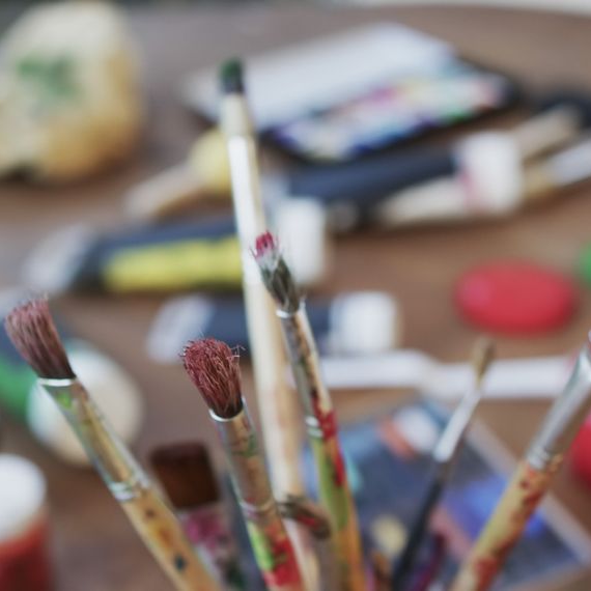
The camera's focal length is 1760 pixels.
What's the camera depth reading for the white plastic cap at pixel column 103, row 394?
Answer:
64.8 cm or so.
What is the depth value of the spot at column 405, row 438?
Answer:
That's 66.6 cm.
What distance is the spot at column 517, row 224 from the camera at?
Answer:
Roughly 81.1 cm from the viewpoint.
How far is the spot at column 156, row 278 from me, looking through this camera?
Answer:
Somewhere near 76.0 cm.
I'd like the distance from the camera to the spot at column 462, row 313.
Answer:
Approximately 73.8 cm.
